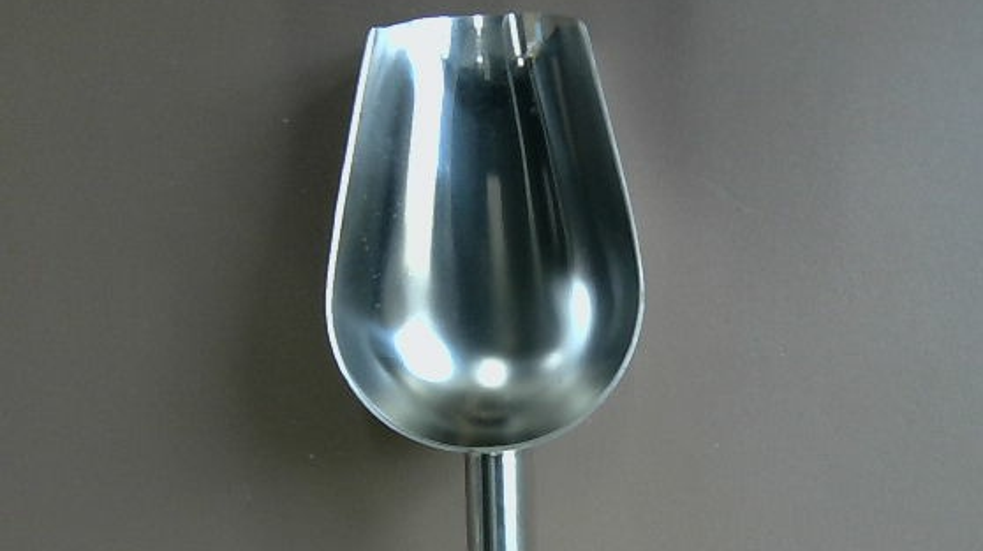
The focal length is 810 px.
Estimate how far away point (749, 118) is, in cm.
27.8
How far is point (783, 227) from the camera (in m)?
0.28
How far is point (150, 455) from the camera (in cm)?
29.7
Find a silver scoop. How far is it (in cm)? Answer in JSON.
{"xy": [483, 300], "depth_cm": 26.7}
